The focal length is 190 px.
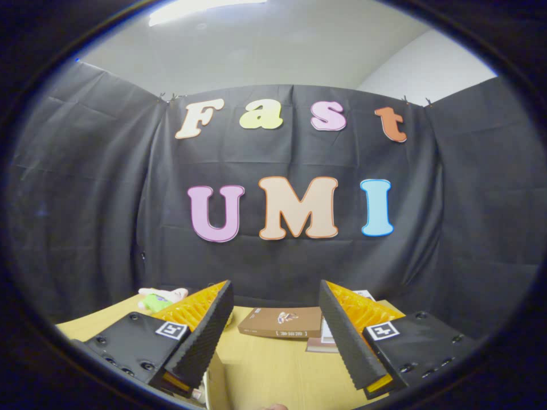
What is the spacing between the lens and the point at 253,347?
1.278 ft

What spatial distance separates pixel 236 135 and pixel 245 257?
74.3 cm

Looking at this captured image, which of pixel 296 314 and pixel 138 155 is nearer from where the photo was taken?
pixel 296 314

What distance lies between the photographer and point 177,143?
0.998 meters

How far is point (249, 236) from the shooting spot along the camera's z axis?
0.877m

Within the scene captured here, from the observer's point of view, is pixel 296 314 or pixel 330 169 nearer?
pixel 296 314

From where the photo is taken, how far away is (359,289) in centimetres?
77.4

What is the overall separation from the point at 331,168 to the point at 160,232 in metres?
1.011

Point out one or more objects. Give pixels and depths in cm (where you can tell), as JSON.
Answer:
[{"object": "wooden table", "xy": [274, 370]}, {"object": "small plush toy", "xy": [161, 298], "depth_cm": 50.8}, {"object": "brown book", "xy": [280, 323], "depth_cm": 47.3}]

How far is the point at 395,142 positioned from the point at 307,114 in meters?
0.551

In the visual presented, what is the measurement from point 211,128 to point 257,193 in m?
0.548

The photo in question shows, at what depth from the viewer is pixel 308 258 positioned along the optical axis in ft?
2.744

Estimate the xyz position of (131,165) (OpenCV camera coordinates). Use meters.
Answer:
(-0.871, -0.286, 0.872)

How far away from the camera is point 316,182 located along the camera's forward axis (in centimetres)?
88.8

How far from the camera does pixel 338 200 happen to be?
0.867 metres

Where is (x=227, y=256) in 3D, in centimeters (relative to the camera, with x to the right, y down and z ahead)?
(-23.2, 28.9, 87.2)

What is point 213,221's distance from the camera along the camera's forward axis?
0.902m

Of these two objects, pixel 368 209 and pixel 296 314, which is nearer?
pixel 296 314
